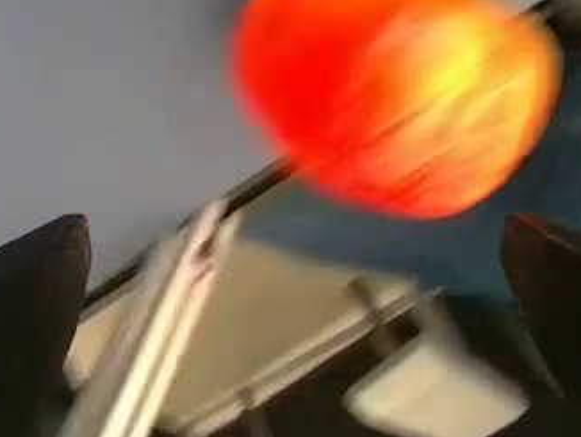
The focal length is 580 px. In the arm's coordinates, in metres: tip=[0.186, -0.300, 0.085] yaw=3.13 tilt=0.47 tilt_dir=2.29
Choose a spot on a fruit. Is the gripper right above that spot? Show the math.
Fruit: at (394, 72)
Going straight down, the gripper lands at: (187, 42)
Error right in the image ≈ 0.036 m
Error up in the image ≈ 0.014 m (as if seen from straight overhead; perspective puts the point's pixel below the landing spot)
Image right, in the arm's axes = (cos(yaw), sin(yaw)) = (cos(3.13), sin(3.13)) = (-1.000, 0.012)
Image up, in the arm's axes = (-sin(yaw), cos(yaw)) = (-0.012, -1.000)
Move = error right · image right + error up · image up = 0.036 · (-1.000, 0.012) + 0.014 · (-0.012, -1.000) = (-0.036, -0.014) m
Goal = tip + move = (0.186, -0.300) + (-0.036, -0.014) = (0.150, -0.314) m
Length of the move = √((-0.036)² + (-0.014)²) = 0.039 m
Lined up (within 0.02 m)? 0.039 ≥ 0.02, so no
